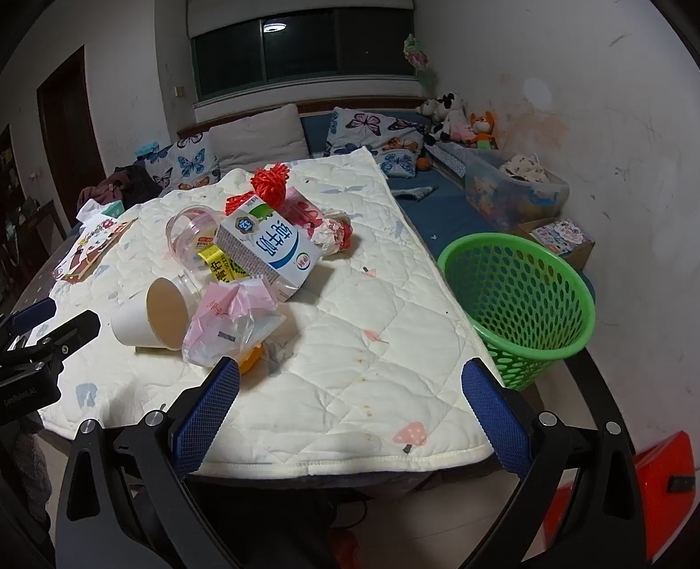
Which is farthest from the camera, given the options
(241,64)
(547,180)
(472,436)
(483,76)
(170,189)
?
(241,64)

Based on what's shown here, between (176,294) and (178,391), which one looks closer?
(178,391)

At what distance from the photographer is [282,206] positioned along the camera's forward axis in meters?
0.368

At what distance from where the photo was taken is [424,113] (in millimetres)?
1506

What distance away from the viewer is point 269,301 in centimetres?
23.5

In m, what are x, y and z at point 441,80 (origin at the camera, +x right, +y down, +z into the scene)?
(0.677, -1.515, 1.540)

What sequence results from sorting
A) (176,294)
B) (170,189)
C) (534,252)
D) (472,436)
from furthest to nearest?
(170,189), (534,252), (176,294), (472,436)

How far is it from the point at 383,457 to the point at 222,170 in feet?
5.954

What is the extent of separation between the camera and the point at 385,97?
177.0 centimetres

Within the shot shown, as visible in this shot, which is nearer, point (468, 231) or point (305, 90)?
point (468, 231)

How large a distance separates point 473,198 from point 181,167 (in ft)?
5.674

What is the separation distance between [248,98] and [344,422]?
8.467 feet

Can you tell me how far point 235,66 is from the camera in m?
1.745

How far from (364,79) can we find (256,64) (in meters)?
0.994

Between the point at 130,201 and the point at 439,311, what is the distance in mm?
2036

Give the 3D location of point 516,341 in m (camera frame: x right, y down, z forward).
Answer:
(0.356, 0.123, 0.502)

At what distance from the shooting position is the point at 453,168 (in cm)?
127.0

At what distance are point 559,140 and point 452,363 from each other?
1.101m

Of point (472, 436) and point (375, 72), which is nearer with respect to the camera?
point (472, 436)

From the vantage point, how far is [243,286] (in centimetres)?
23.4

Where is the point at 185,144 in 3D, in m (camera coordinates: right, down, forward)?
(-1.084, -0.917, 1.393)

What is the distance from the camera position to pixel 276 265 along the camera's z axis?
0.269 m

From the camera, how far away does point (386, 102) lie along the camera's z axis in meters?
1.707
